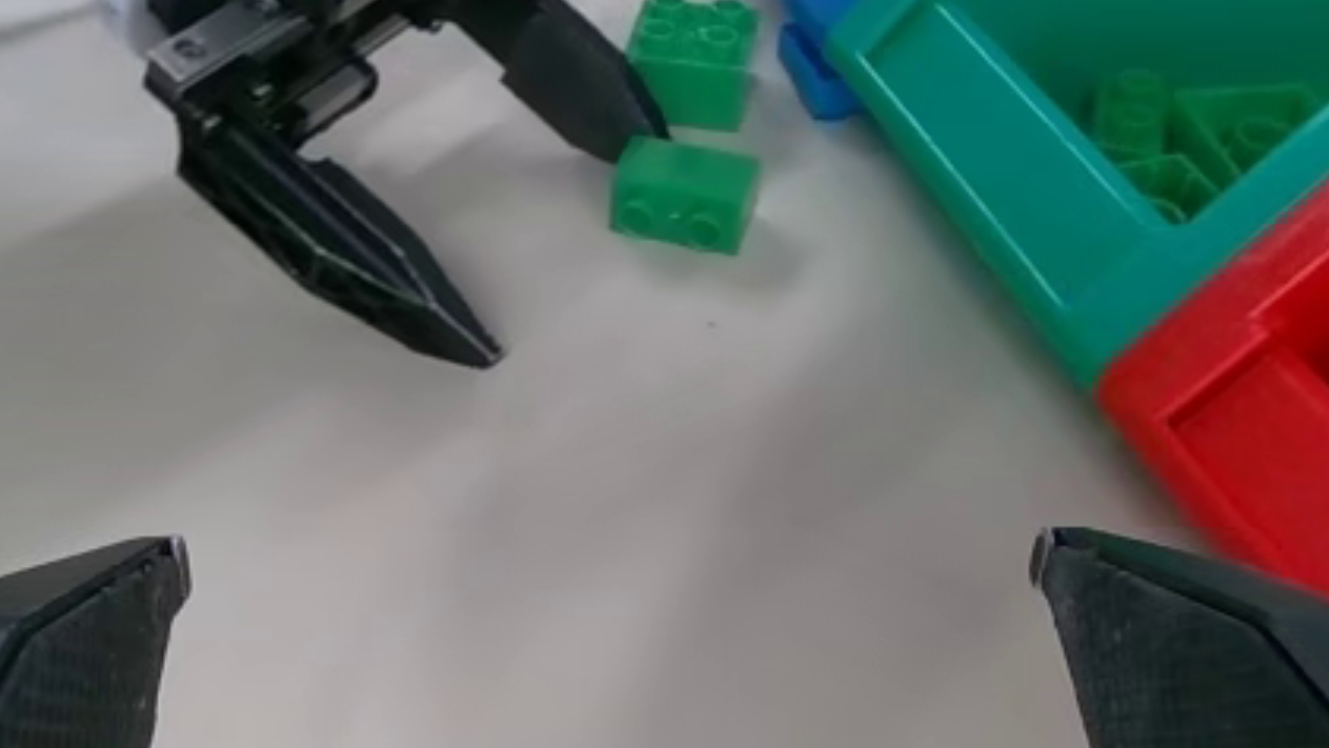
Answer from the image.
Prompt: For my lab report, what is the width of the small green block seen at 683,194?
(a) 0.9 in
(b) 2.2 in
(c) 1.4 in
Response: a

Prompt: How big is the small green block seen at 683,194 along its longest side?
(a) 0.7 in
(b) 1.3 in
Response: b

